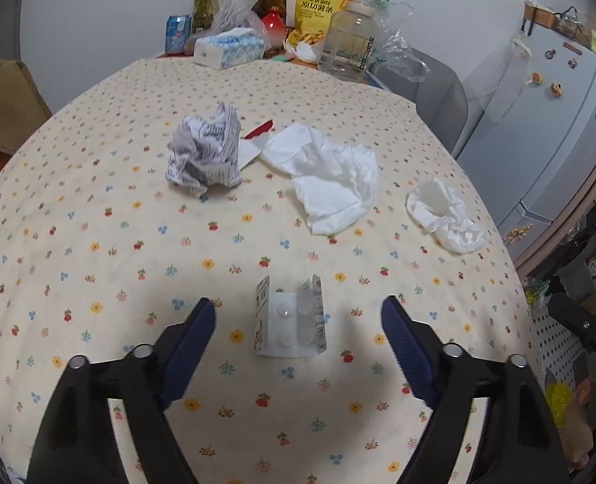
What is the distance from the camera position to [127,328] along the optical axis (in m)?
0.116

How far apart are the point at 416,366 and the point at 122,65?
1342 millimetres

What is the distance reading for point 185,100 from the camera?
0.945 ft

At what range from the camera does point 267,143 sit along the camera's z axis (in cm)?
23.2

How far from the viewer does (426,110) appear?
2.843 feet

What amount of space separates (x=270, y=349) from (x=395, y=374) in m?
0.081

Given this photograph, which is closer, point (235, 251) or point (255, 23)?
point (235, 251)

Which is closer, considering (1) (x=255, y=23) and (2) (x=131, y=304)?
(2) (x=131, y=304)

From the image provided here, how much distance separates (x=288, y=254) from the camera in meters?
0.175

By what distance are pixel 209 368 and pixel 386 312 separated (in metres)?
0.095

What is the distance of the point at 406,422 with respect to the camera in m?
0.116

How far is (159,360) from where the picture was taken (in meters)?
0.066

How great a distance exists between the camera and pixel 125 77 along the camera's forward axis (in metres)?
0.334

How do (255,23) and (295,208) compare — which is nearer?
(295,208)

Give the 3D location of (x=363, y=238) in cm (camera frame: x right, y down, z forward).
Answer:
(5.3, -0.3, 20.1)

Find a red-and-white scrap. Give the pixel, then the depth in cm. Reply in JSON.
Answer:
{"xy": [257, 133], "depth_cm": 21.4}

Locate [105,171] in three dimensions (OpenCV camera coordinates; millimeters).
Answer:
(-181, -64, 181)

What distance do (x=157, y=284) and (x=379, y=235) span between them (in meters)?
0.173
